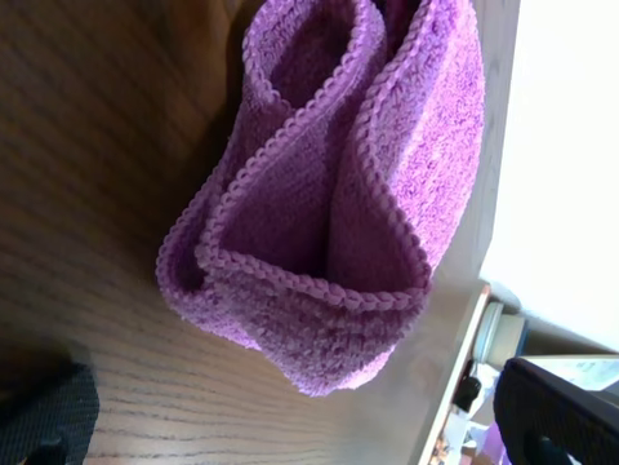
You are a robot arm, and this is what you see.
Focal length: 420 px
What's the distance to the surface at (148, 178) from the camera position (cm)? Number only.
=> 9.5
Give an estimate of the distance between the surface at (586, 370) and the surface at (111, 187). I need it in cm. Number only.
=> 151.3
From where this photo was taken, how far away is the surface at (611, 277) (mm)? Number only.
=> 865
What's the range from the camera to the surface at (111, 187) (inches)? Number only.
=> 3.4
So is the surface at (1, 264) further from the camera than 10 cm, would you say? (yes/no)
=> No
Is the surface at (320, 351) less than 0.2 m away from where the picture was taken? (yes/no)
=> Yes
